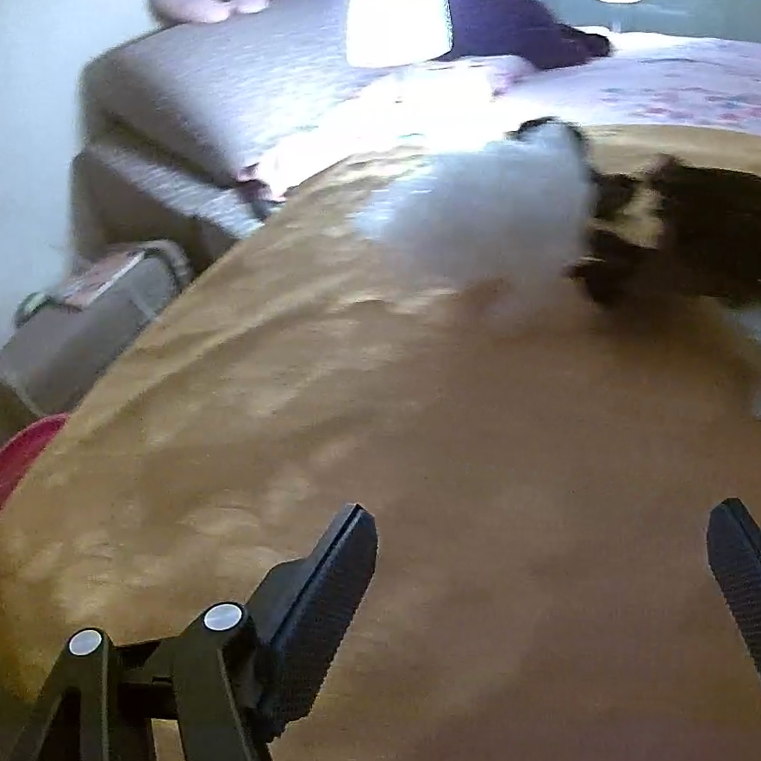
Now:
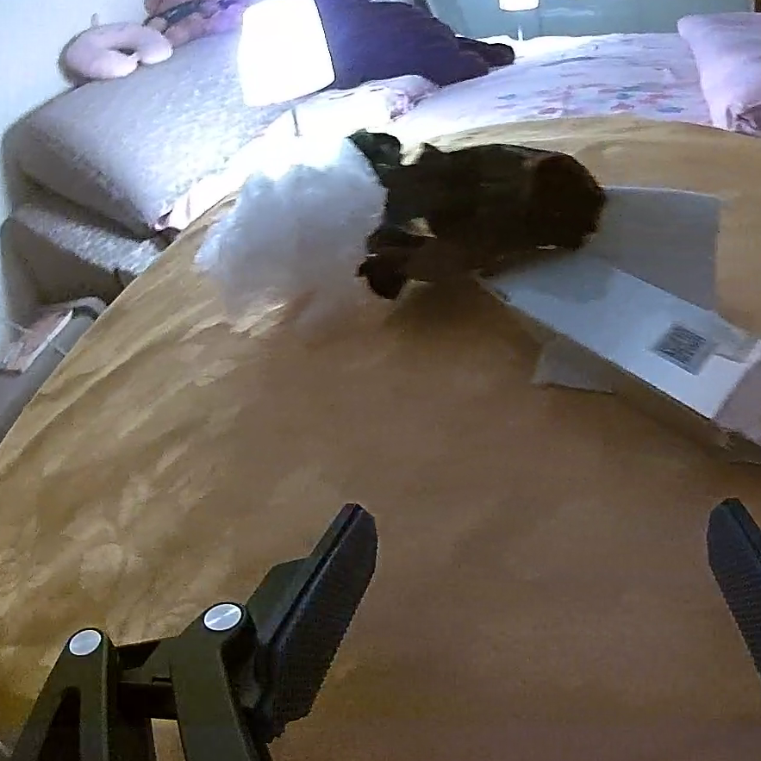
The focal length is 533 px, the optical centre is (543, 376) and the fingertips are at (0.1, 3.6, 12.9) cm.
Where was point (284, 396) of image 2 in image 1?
[478, 398]
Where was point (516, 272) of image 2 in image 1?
[756, 306]
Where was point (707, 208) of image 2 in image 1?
out of view
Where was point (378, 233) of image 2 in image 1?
[601, 237]
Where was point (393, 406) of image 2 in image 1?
[618, 426]
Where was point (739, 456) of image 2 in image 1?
out of view
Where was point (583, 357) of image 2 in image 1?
out of view
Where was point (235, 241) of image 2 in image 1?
[426, 218]
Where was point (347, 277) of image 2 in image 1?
[551, 275]
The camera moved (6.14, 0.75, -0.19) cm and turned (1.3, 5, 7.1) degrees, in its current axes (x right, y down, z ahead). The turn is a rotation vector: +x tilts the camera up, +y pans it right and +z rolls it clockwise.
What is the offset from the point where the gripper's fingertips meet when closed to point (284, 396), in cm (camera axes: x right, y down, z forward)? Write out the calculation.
Same point in image 1: (478, 398)
Lens distortion: too large to triangulate
Depth by eye ≈ 18.5 cm
Right of the camera ≈ -9.8 cm
Down from the camera ≈ 0.8 cm
Offset = (right, down, depth) − fingertips = (-9.8, 0.8, 18.5) − (0.1, 3.6, 12.9) = (-9.9, -2.8, 5.6) cm
Would the fingertips close on that exact spot? no
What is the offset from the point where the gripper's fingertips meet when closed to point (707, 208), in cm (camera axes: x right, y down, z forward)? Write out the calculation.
Same point in image 1: out of view, so can't triangulate
Depth by eye ≈ 17.4 cm
Right of the camera ≈ 5.8 cm
Down from the camera ≈ -5.9 cm
Offset = (right, down, depth) − fingertips = (5.8, -5.9, 17.4) − (0.1, 3.6, 12.9) = (5.7, -9.5, 4.5) cm
Would the fingertips close on that exact spot? no
